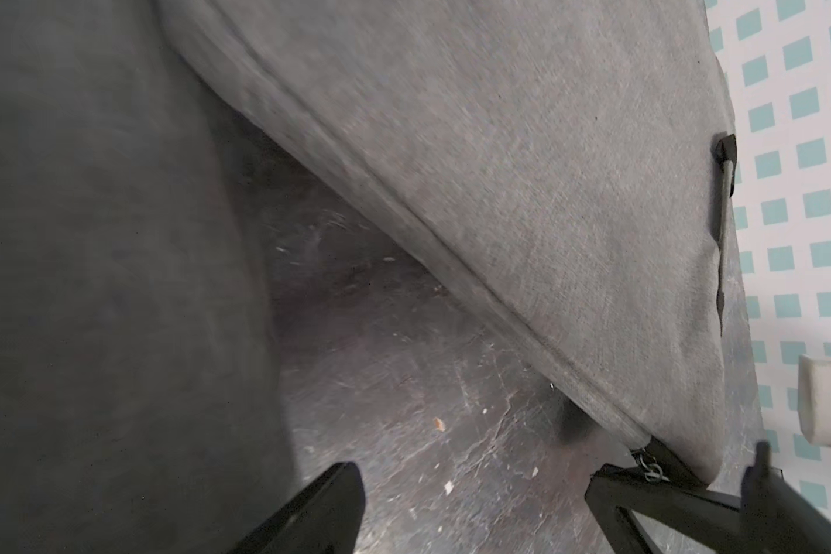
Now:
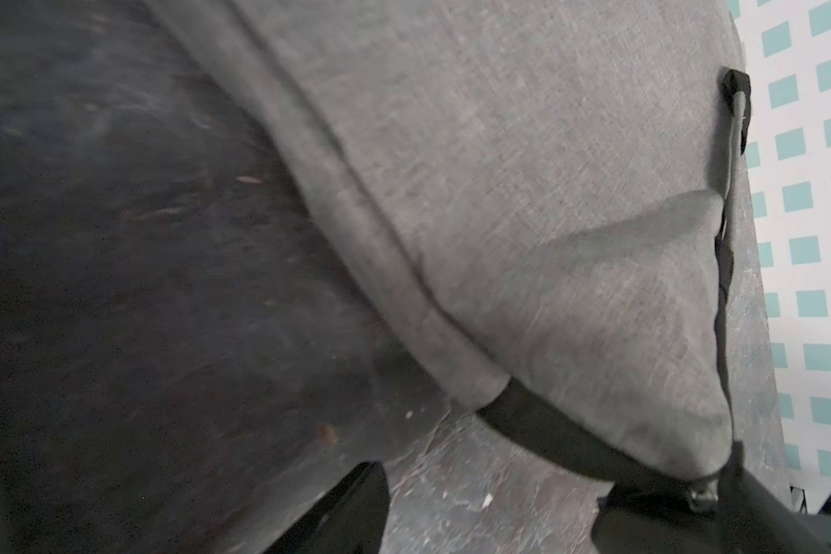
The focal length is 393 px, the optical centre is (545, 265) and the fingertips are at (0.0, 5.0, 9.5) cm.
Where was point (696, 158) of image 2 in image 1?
[699, 220]
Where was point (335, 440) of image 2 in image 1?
[443, 429]
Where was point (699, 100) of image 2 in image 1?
[698, 172]
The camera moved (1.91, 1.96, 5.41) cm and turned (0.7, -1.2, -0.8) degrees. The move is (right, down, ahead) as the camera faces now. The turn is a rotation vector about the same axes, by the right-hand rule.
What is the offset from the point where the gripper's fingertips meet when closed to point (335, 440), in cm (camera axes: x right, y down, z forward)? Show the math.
In image 1: (443, 429)
Lens distortion: small
Corrected for the turn = (443, 429) rotated by (-0.7, 1.2, 0.8) degrees = (449, 432)
Shift in x = 449 - 335 = 114 px
Pixels from centre = 449 - 545 = -96 px
Depth = (focal length * move right - pixels from centre * move ahead) / shift = (393 * 1.91 - (-96) * 5.41) / 114 = (750.63 - (-519.36)) / 114 = 1269.99 / 114 = 11.1 cm
Right of the camera ~ -6.0 cm
Down from the camera ~ 4.6 cm
Offset = (right, down, depth) - fingertips = (-6.0, 4.6, 11.1) - (0.0, 5.0, 9.5) = (-6.0, -0.4, 1.6) cm
Would the fingertips close on that exact spot? no
